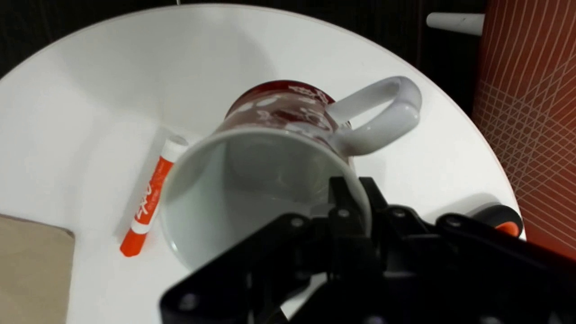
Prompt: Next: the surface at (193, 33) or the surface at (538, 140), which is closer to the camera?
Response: The surface at (193, 33)

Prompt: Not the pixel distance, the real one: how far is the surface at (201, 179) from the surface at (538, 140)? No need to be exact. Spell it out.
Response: Sixty-three centimetres

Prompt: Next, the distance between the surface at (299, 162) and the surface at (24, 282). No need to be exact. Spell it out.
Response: Thirty-one centimetres

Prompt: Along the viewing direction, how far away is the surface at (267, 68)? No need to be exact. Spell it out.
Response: Twenty-seven centimetres

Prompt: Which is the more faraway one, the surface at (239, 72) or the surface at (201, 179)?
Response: The surface at (239, 72)

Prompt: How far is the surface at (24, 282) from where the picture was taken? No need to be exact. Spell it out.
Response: Thirty-two centimetres

